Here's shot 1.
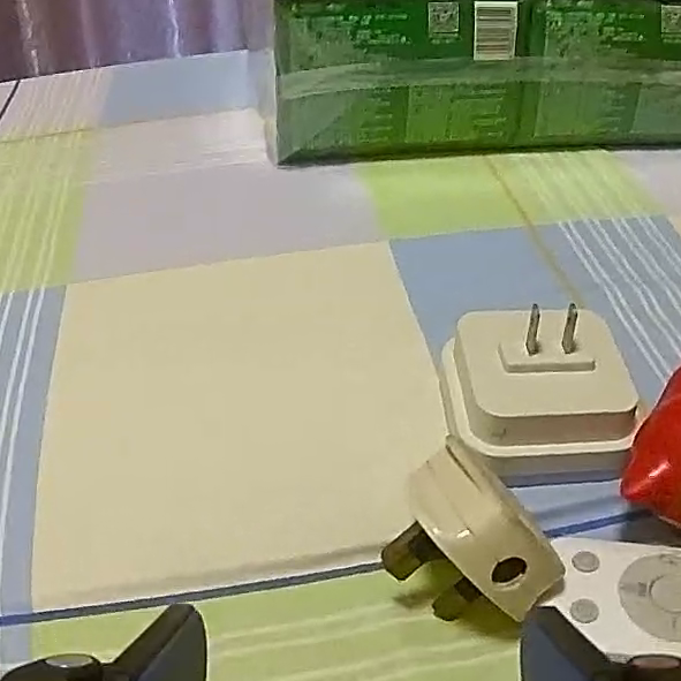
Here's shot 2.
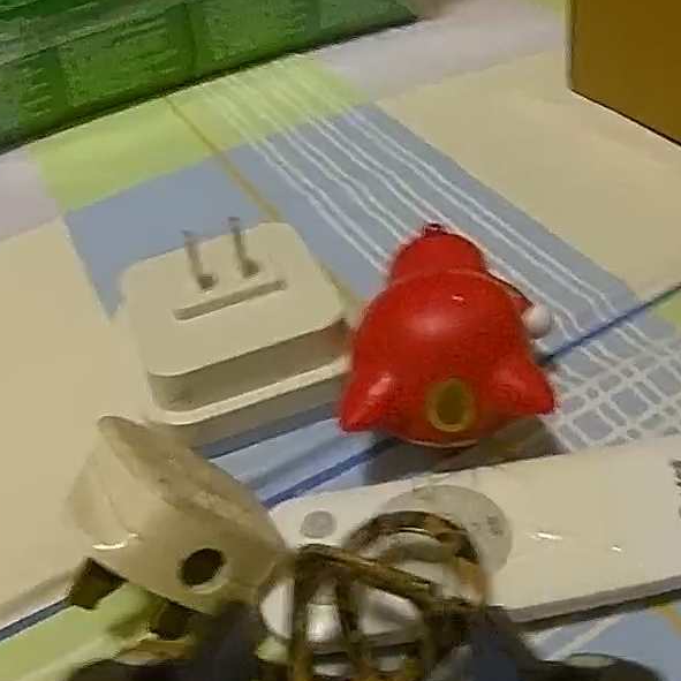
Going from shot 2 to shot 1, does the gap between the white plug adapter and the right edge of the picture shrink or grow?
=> Shrink
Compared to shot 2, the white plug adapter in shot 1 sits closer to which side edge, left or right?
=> Right
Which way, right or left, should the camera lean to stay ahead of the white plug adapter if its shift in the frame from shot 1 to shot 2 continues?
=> Left
